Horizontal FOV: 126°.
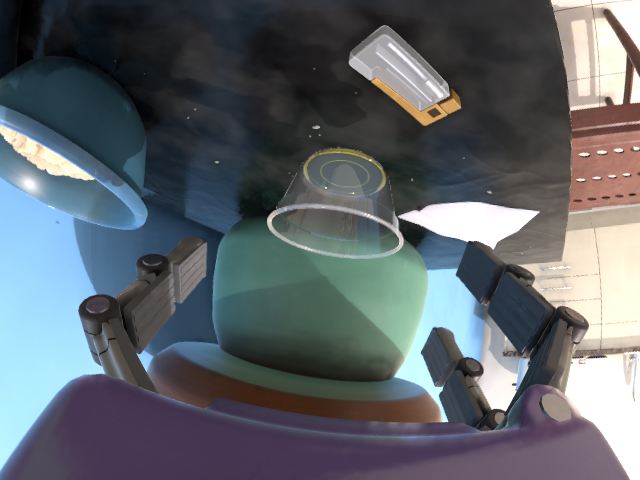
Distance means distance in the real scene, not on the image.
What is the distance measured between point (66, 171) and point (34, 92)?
0.103 meters

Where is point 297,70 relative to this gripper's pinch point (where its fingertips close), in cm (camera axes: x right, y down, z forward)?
(-1.8, -12.1, 0.6)

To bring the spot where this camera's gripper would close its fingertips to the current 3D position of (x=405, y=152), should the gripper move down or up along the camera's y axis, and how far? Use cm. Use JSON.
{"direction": "up", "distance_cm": 8.8}

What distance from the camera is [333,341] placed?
0.888 feet

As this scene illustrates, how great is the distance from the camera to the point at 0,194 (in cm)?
22.1

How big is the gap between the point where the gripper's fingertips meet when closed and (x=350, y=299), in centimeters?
13.9

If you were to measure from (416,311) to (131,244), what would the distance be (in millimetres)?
410

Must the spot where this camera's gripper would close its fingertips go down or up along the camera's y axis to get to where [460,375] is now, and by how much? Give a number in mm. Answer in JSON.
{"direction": "down", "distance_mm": 42}

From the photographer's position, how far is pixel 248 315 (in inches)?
11.36

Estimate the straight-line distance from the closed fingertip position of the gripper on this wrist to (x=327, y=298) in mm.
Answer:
133

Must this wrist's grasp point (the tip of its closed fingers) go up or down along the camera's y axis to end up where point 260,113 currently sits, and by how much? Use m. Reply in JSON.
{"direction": "up", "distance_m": 0.113}

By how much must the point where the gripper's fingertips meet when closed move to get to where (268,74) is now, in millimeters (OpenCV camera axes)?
(-36, -123, 11)

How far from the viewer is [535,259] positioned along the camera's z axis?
353 mm

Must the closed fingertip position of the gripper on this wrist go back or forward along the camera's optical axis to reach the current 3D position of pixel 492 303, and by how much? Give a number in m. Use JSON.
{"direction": "back", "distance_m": 0.040}

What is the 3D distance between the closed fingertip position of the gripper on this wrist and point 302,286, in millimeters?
135

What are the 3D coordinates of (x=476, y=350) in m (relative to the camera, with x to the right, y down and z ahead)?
(1.146, 0.809, 1.816)

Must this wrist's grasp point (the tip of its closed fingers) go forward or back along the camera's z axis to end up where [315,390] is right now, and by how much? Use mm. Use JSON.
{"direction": "forward", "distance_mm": 67}

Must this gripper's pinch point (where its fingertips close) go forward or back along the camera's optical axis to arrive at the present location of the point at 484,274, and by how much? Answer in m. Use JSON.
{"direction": "back", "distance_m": 0.031}

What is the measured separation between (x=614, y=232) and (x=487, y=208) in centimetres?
181.8

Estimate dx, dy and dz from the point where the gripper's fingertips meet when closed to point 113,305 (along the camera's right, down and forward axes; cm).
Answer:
(-7.1, -0.1, -7.0)
